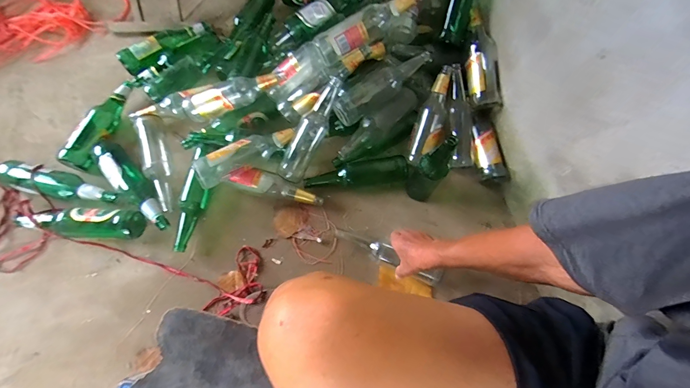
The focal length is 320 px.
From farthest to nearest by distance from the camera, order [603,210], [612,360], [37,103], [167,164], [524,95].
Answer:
[37,103] → [167,164] → [524,95] → [612,360] → [603,210]

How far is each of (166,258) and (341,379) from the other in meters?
0.672

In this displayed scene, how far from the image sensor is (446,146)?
2.019 ft

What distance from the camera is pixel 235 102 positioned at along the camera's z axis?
2.612 ft

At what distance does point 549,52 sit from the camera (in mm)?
646

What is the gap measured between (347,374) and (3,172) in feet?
3.236

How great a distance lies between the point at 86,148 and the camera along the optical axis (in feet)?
2.630

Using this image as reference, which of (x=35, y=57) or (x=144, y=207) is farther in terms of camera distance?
(x=35, y=57)

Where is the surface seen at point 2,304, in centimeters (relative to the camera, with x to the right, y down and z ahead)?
(-76.6, 24.8, 71.2)

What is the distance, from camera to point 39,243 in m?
0.753

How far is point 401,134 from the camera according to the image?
877 millimetres

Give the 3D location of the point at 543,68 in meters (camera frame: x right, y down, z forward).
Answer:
(0.415, -0.263, 0.665)

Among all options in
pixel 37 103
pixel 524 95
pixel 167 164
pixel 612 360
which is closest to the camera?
pixel 612 360

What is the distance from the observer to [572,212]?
0.981ft

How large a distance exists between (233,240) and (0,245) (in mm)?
538

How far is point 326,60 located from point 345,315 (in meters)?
0.653

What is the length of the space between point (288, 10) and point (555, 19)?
2.675ft

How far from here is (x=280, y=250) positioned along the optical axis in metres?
0.780

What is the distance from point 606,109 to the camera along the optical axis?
21.34 inches

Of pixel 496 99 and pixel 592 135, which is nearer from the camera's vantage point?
pixel 592 135

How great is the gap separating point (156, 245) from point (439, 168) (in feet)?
2.249

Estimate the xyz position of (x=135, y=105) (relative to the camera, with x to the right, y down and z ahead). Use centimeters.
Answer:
(-57.9, -24.6, 88.1)

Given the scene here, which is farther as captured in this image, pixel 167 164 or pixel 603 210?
pixel 167 164
